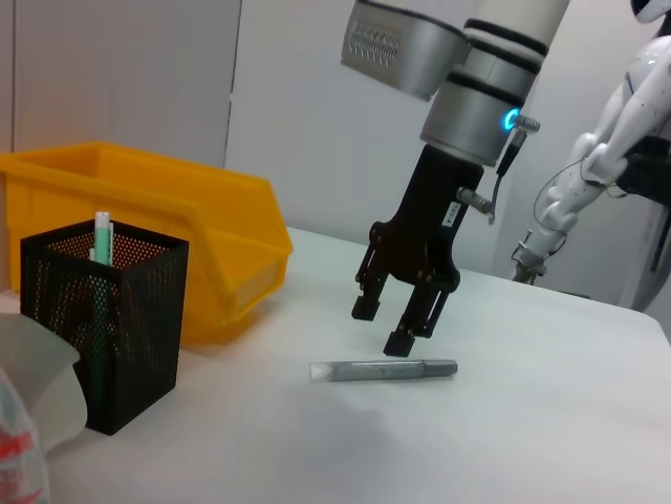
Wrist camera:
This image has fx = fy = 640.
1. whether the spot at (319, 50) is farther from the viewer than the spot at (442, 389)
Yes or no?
yes
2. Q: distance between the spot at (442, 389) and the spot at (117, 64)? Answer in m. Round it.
0.44 metres
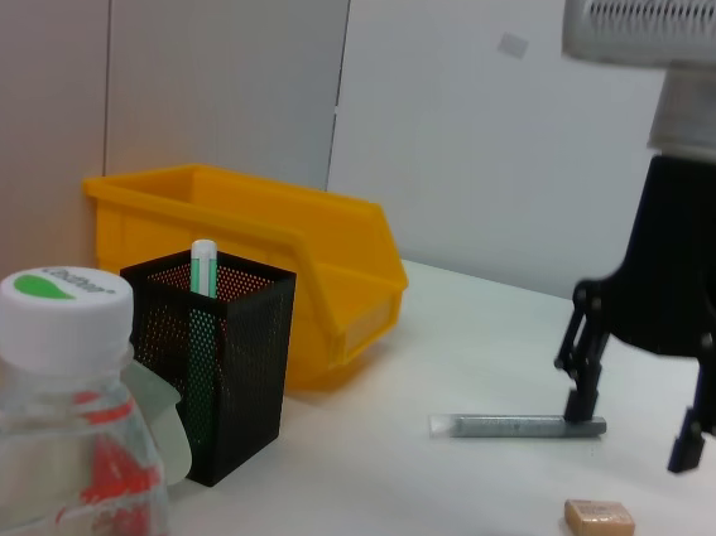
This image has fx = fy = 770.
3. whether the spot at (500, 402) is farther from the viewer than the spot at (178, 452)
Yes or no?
yes
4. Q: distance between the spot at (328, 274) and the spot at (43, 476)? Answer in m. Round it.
0.46 metres
